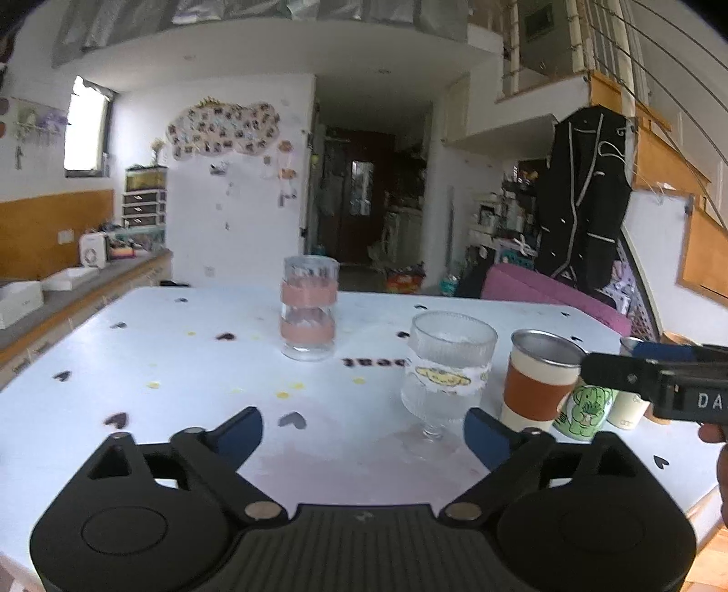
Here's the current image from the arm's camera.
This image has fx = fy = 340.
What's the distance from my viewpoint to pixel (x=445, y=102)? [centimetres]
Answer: 212.8 cm.
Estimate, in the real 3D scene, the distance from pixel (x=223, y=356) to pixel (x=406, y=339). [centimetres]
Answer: 27.9 cm.
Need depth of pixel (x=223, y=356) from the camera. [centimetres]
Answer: 42.7 cm.
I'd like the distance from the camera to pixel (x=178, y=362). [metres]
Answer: 0.398 m.
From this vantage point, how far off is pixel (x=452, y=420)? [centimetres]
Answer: 26.4 cm.
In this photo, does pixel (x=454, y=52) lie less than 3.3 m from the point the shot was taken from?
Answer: Yep.
